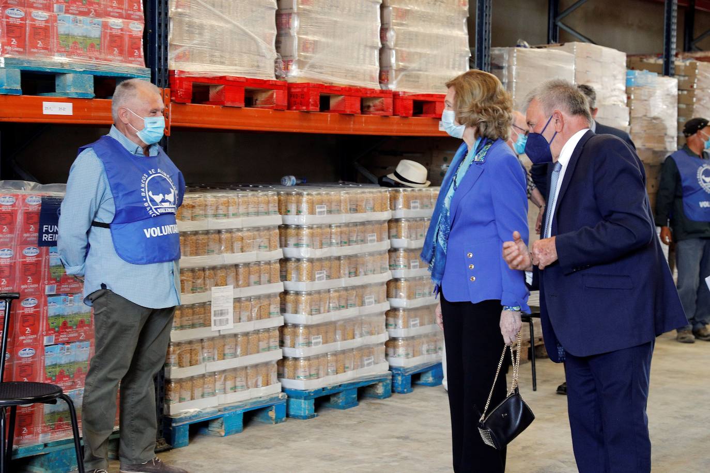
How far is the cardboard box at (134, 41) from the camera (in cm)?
546.9
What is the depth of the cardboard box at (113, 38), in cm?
535.9
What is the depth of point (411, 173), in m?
7.781
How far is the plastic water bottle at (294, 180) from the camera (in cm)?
742.2
